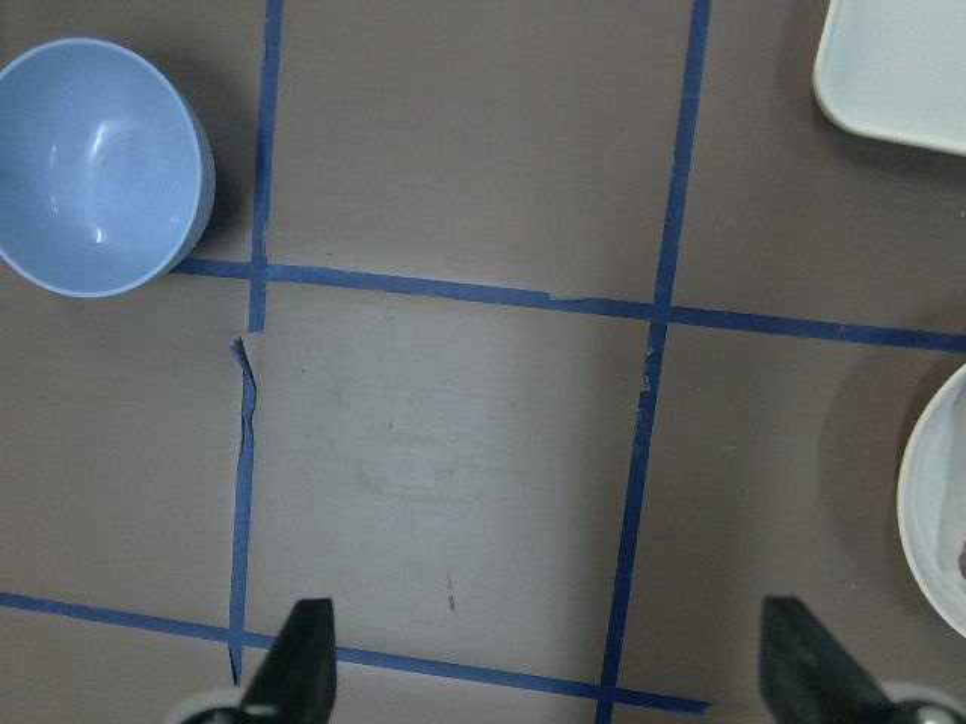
The end effector reaches the blue bowl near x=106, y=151 with its fingertips after moving 24.1 centimeters to the left, 15.5 centimeters up and 27.3 centimeters forward.
